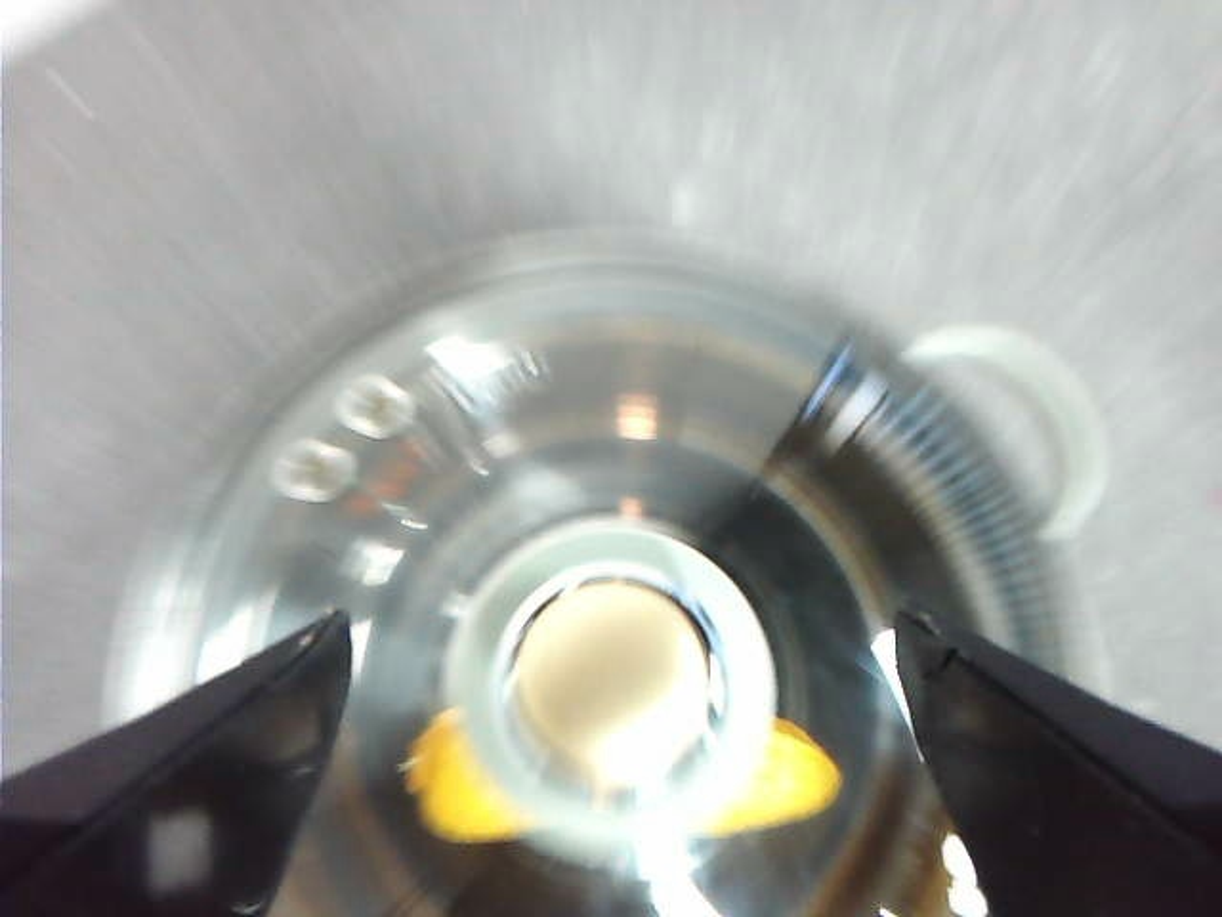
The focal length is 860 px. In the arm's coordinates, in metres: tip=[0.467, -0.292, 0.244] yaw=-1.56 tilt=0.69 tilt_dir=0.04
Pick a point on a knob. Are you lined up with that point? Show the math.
Knob: at (611, 665)
Going straight down, the gripper lands at: (631, 661)
Gap right in the picture ≈ -0.004 m
Gap up in the picture ≈ 0.000 m
Picture right, in the arm's axes = (cos(yaw), sin(yaw)) = (cos(-1.56), sin(-1.56)) = (0.011, -1.000)
Picture up, in the arm's axes = (-sin(yaw), cos(yaw)) = (1.000, 0.011)
Move = gap right × picture right + gap up × picture up = -0.004 × (0.011, -1.000) + 0.000 × (1.000, 0.011) = (0.000, 0.004) m
Target = tip + move = (0.467, -0.292) + (0.000, 0.004) = (0.467, -0.288) m
Distance to move = √(0.000² + 0.004²) = 0.004 m
Lined up (within 0.02 m)? 0.004 < 0.02, so yes
